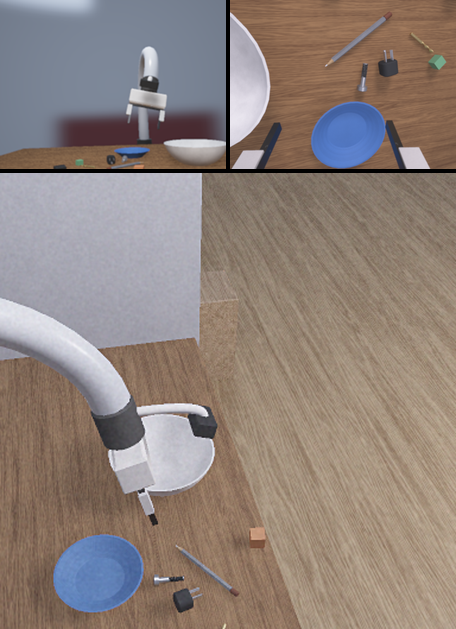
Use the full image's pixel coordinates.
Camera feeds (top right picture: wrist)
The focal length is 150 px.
Operator: Camera-to-block at <437, 62> range, in m?
Robot: 0.281 metres.
Operator: which one is more distant point <352, 160> or the bolt at <363, 78>
Robot: Point <352, 160> sits farther back.
Operator: If you stretched a string from the plate at <348, 135> straight to the block at <437, 62>, how long would it be, in m?
Robot: The distance is about 0.221 metres.
Operator: Relative to the camera, is the charger at <388, 65> nearer than the plate at <348, 135>? Answer yes or no.
Robot: yes
Operator: what is distance of point <300, 166> to the camera
(Unit: m)
Robot: Close to 0.294 metres.
